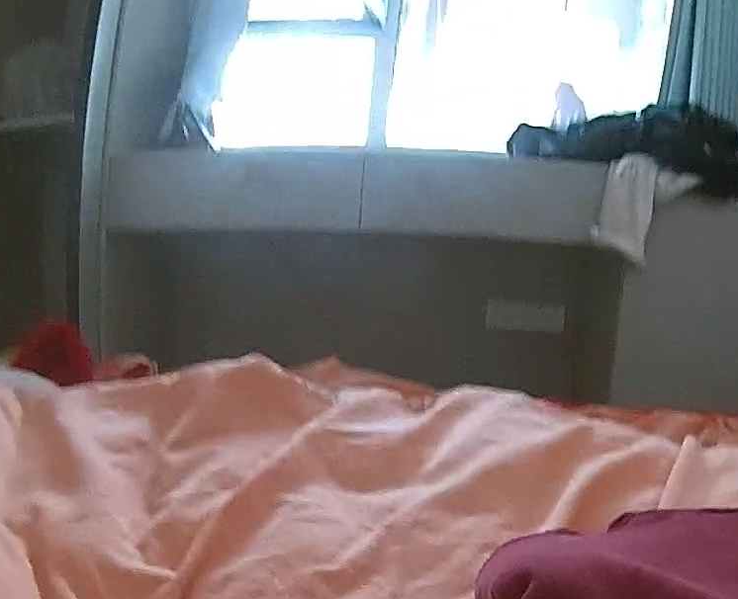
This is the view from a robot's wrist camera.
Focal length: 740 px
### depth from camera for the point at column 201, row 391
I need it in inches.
28.8

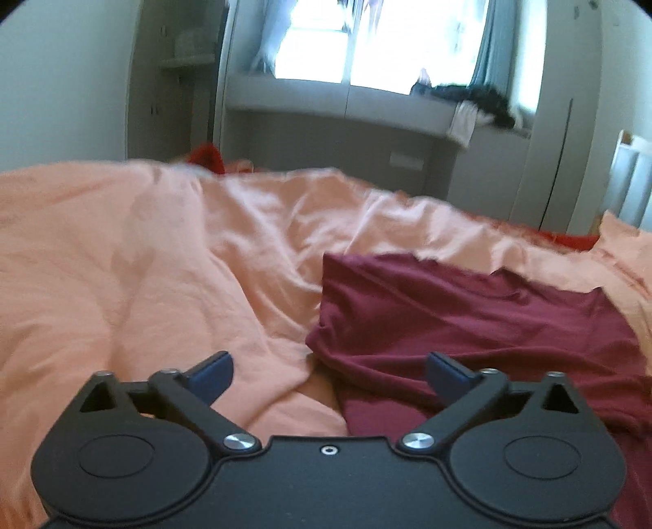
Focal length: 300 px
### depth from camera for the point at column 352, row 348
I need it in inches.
11.3

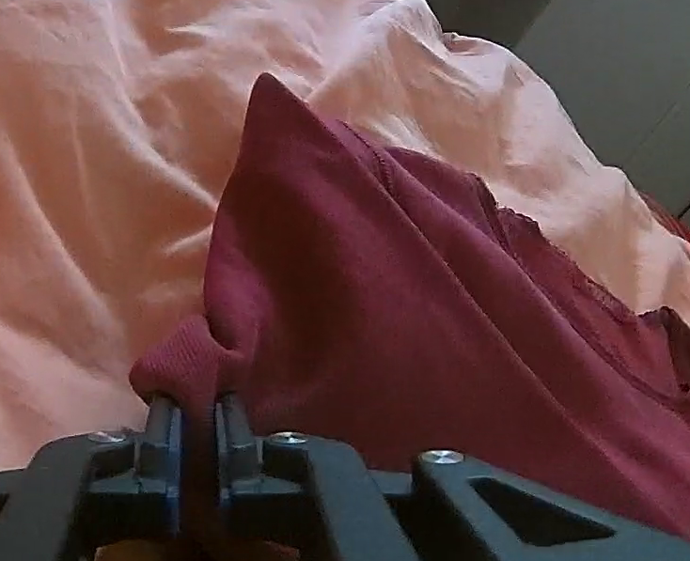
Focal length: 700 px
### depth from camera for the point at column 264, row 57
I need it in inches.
12.5

